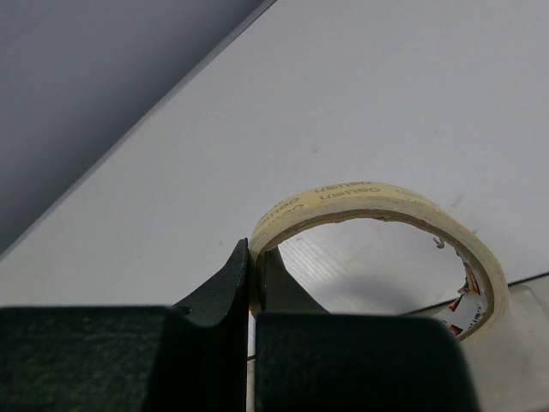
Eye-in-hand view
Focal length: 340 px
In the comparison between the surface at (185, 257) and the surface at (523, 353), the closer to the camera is the surface at (523, 353).
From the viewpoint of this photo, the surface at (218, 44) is 39.5 cm away.
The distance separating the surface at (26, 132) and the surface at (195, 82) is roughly 16.7 cm.
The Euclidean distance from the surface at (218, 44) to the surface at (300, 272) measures 29.1 cm.
